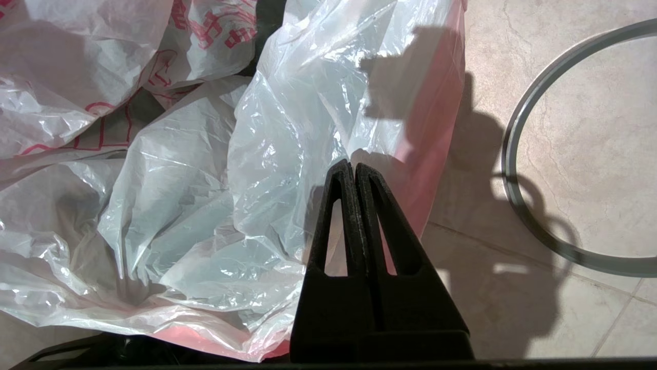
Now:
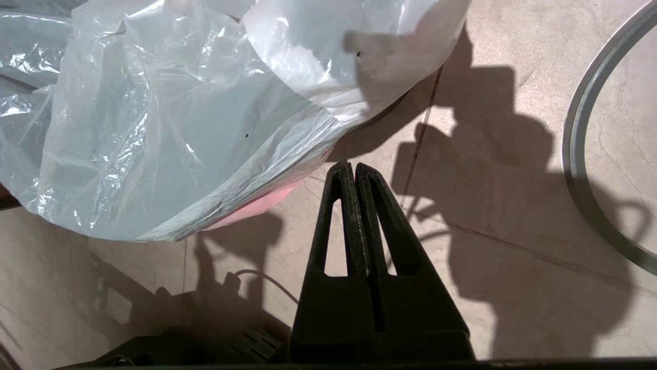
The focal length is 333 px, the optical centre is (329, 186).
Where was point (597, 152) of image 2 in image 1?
[526, 163]
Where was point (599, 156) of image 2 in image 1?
[527, 166]
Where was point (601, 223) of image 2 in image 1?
[527, 217]
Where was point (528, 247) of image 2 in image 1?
[475, 236]
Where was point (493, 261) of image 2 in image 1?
[448, 247]
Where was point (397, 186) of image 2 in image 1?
hidden
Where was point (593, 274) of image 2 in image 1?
[521, 256]
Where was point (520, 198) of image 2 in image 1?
[470, 197]
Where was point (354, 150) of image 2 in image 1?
hidden
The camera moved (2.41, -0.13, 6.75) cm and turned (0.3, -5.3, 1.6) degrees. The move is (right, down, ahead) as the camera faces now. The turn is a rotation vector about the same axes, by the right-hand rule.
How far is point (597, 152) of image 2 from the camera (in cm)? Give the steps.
In image 1: (526, 163)
Lens distortion: small
With the camera's turn undone = (526, 163) rotated by (-0.3, 5.3, -1.6) degrees = (569, 157)
Parallax in x = 569 − 597 = -28 px
Pixels from centre = 569 − 329 = 240 px
Depth = (focal length × move right − pixels from centre × move ahead) / parallax = (333 × 2.41 − 240 × 6.75) / (-28) = (802.53 − 1620) / (-28) = -817.47 / (-28) = 29.2 cm
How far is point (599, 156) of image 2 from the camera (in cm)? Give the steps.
In image 1: (527, 166)
Lens distortion: small
With the camera's turn undone = (527, 166) rotated by (-0.3, 5.3, -1.6) degrees = (570, 160)
Parallax in x = 570 − 599 = -29 px
Pixels from centre = 570 − 329 = 241 px
Depth = (focal length × move right − pixels from centre × move ahead) / parallax = (333 × 2.41 − 241 × 6.75) / (-29) = (802.53 − 1626.75) / (-29) = -824.22 / (-29) = 28.4 cm
